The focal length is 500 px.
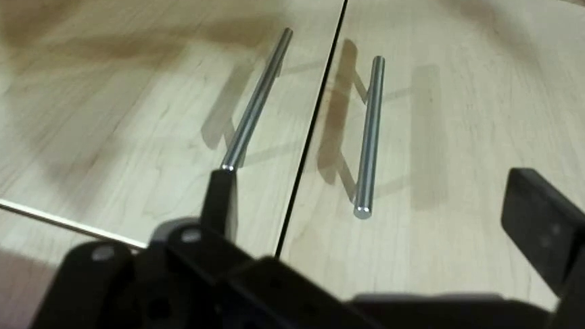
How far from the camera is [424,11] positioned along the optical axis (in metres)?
0.653

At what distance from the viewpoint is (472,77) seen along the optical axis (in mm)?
545

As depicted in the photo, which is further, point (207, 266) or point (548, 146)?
point (548, 146)

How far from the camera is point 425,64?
0.541 meters

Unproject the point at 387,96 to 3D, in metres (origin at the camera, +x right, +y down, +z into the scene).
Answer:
(0.092, -0.066, 0.476)

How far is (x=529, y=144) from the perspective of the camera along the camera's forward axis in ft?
1.546

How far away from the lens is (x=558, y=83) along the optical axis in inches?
22.95

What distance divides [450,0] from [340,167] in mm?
442

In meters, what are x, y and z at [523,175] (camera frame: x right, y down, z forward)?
(0.070, 0.003, 0.153)

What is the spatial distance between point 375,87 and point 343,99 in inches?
1.23

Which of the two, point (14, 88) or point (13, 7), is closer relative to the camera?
point (14, 88)

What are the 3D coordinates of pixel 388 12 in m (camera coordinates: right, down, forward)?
(0.122, -0.194, 0.624)

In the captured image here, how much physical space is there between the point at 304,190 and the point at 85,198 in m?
0.147

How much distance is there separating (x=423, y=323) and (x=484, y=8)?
71.6 centimetres

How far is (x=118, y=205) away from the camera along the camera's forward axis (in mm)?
311

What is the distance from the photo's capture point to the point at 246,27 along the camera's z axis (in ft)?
1.684

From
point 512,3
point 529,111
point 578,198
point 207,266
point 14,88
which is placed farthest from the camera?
point 512,3

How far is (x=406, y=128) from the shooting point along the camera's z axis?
1.456ft

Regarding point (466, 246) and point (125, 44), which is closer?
point (466, 246)

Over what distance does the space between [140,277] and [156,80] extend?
1.071ft

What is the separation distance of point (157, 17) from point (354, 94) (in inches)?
8.34

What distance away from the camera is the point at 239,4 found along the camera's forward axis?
549 mm

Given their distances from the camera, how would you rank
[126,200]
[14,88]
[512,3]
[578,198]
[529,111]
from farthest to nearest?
[512,3], [529,111], [578,198], [14,88], [126,200]
